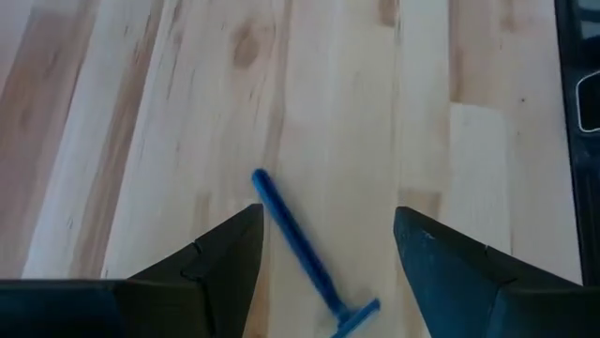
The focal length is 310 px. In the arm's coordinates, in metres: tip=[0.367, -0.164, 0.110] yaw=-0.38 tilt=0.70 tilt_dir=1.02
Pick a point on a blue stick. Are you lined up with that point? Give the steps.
Blue stick: pixel (351, 318)
Where the gripper would land if it went straight down: (298, 248)
Error right in the picture ~ 0.034 m
Error up in the picture ~ -0.041 m
Picture right, in the arm's axes = (cos(yaw), sin(yaw)) = (cos(-0.38), sin(-0.38)) = (0.929, -0.371)
Picture up, in the arm's axes = (-sin(yaw), cos(yaw)) = (0.371, 0.929)
Move = error right * picture right + error up * picture up = 0.034 * (0.929, -0.371) + (-0.041) * (0.371, 0.929) = (0.016, -0.051) m
Goal = tip + move = (0.367, -0.164) + (0.016, -0.051) = (0.383, -0.215) m
Length of the move = sqrt(0.016**2 + (-0.051)**2) = 0.053 m
Lined up (within 0.02 m)? 0.053 >= 0.02, so no
